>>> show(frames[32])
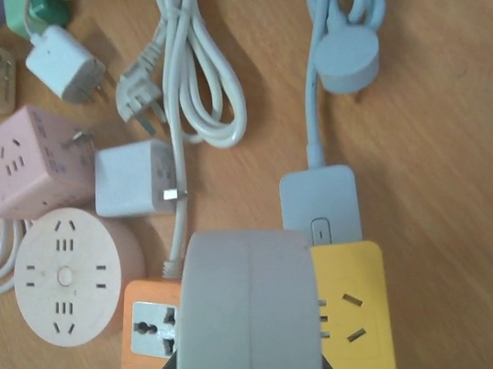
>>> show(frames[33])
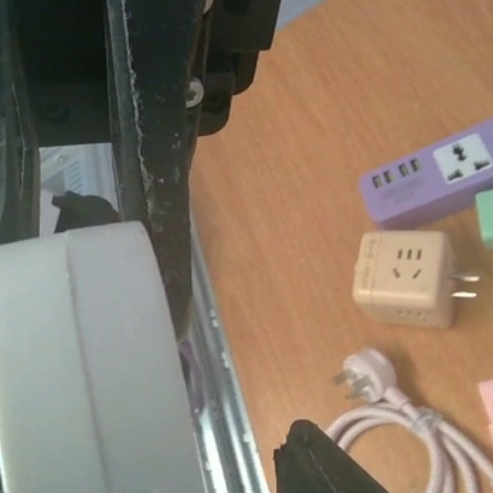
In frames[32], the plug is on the left.
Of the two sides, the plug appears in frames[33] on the right.
